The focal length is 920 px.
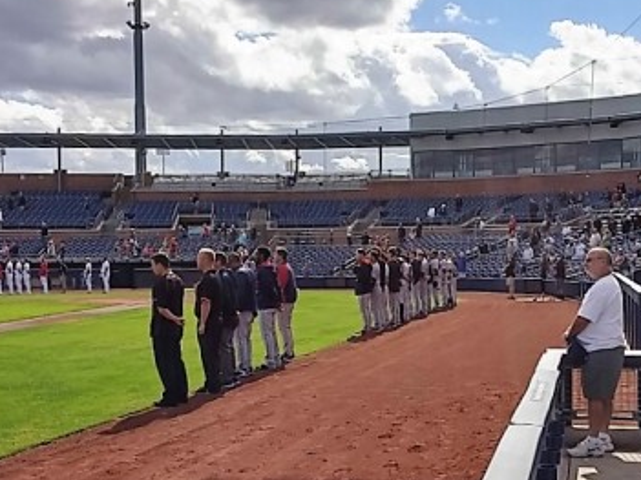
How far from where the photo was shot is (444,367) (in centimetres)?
1419

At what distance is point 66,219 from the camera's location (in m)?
61.6

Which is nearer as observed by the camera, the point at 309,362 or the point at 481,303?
the point at 309,362

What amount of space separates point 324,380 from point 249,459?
15.3 ft

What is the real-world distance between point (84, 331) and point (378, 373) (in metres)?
10.9

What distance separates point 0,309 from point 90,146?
3641 centimetres

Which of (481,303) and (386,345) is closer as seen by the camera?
(386,345)

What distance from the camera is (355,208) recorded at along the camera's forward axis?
59.0 m

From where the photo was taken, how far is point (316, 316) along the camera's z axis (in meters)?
25.6

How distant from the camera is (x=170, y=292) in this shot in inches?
440

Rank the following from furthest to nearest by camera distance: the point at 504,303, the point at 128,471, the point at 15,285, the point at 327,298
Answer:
1. the point at 15,285
2. the point at 327,298
3. the point at 504,303
4. the point at 128,471

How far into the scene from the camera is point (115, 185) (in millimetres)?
66496

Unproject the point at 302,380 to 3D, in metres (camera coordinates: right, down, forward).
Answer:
(-0.26, 1.98, 13.00)

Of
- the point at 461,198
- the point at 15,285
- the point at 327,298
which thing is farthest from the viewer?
the point at 461,198

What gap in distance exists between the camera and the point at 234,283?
13.2 meters

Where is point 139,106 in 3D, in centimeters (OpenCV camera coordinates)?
(-1271, -940, 6704)

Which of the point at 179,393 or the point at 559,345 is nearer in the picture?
the point at 179,393

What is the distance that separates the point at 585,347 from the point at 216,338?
5.82 meters

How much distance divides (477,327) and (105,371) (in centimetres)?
933

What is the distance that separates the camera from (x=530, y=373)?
13131 mm

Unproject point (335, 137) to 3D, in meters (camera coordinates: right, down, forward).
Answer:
(1.03, -6.98, 63.61)

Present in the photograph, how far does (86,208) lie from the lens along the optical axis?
63.2 meters

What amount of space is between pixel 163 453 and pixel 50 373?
665 centimetres
